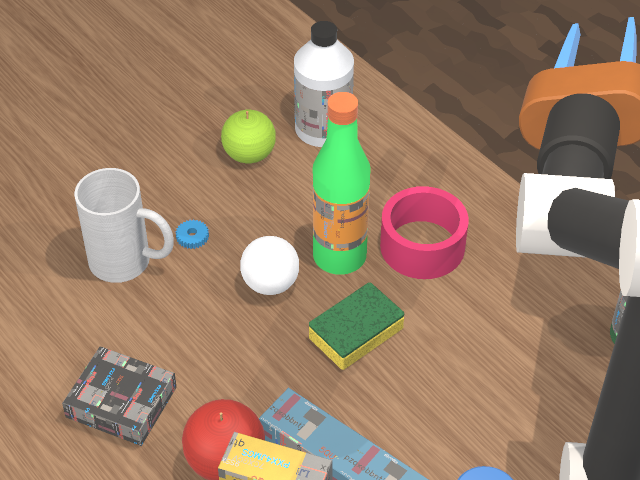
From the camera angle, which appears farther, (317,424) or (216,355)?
(216,355)

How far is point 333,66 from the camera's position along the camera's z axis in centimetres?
151.1

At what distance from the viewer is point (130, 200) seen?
1.44 m

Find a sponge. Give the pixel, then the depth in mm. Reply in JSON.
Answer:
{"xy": [356, 325], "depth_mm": 1382}

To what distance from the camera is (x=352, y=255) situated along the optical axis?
1.44 m

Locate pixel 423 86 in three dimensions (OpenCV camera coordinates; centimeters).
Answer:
(22.2, -32.9, 284.6)

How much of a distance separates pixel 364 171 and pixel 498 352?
23.8cm

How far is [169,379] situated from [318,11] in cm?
180.3

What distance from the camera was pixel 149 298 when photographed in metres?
1.44

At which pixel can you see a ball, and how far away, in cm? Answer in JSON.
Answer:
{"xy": [269, 265], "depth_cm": 139.8}

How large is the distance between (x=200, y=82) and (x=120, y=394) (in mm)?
493

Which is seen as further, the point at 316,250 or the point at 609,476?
the point at 316,250

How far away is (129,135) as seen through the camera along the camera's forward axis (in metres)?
1.61

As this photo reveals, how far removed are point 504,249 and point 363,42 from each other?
60.00 inches

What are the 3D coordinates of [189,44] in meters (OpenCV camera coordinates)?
(-0.169, -0.253, 1.715)

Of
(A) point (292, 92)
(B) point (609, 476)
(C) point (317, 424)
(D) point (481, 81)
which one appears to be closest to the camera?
(B) point (609, 476)

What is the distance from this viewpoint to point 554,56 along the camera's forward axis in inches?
114.59

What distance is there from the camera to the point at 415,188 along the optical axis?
148.3 cm

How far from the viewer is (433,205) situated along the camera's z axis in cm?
149.2
